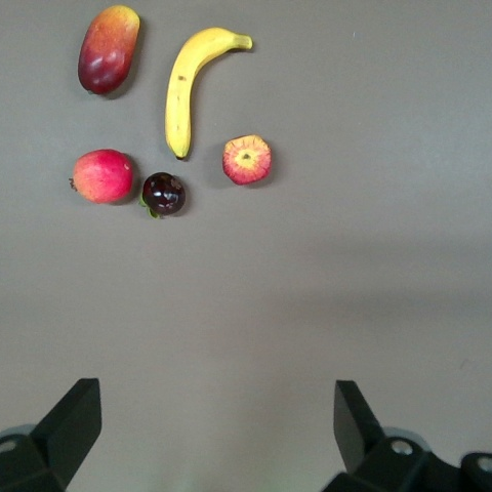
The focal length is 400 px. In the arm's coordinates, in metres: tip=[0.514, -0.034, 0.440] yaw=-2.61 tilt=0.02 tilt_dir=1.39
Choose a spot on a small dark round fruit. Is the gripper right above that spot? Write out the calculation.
Small dark round fruit: pixel (164, 195)
Spot straight below the gripper: (240, 260)
Offset right in the image: about -0.100 m
Offset up in the image: about 0.098 m
Image right, in the arm's axes = (cos(yaw), sin(yaw)) = (cos(-2.61), sin(-2.61)) = (-0.862, -0.507)
Image up, in the arm's axes = (-sin(yaw), cos(yaw)) = (0.507, -0.862)
Move = offset right * image right + offset up * image up = -0.100 * (-0.862, -0.507) + 0.098 * (0.507, -0.862) = (0.136, -0.034) m
Goal = tip + move = (0.514, -0.034) + (0.136, -0.034) = (0.650, -0.068) m
Distance to move = sqrt(0.136^2 + (-0.034)^2) = 0.140 m
Lined up (within 0.02 m)? 0.140 >= 0.02, so no
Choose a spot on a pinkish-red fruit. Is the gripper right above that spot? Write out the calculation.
Pinkish-red fruit: pixel (103, 176)
Spot straight below the gripper: (240, 260)
Offset right in the image: about -0.179 m
Offset up in the image: about 0.124 m
Image right, in the arm's axes = (cos(yaw), sin(yaw)) = (cos(-2.61), sin(-2.61)) = (-0.862, -0.507)
Image up, in the arm's axes = (-sin(yaw), cos(yaw)) = (0.507, -0.862)
Move = offset right * image right + offset up * image up = -0.179 * (-0.862, -0.507) + 0.124 * (0.507, -0.862) = (0.217, -0.016) m
Goal = tip + move = (0.514, -0.034) + (0.217, -0.016) = (0.731, -0.050) m
Distance to move = sqrt(0.217^2 + (-0.016)^2) = 0.218 m
Lined up (within 0.02 m)? 0.218 >= 0.02, so no
